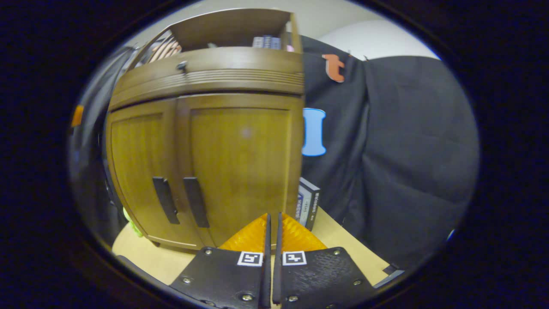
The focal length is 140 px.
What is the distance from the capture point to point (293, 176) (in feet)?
0.972

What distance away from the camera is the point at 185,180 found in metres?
0.221

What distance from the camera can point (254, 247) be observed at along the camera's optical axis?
77 millimetres

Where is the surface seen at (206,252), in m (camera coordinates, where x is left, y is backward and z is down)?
(0.043, -0.058, 0.067)

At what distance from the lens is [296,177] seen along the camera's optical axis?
299mm

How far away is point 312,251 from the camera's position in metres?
0.064

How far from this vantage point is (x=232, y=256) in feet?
0.194

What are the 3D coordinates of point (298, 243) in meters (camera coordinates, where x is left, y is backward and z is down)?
(-0.017, -0.081, 0.071)

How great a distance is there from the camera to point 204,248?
6.1 cm

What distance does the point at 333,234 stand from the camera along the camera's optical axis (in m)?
0.445
